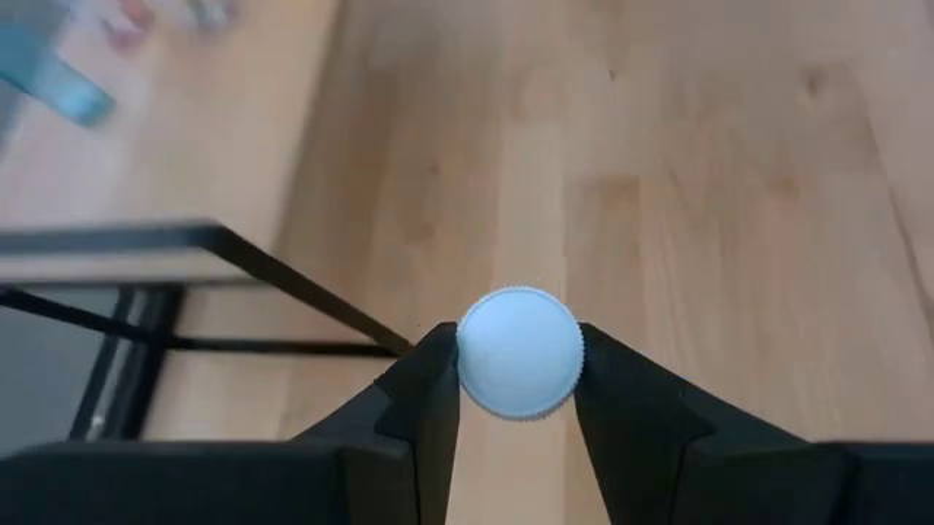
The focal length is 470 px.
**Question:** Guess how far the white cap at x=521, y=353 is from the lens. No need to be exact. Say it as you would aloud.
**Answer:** Nine centimetres.

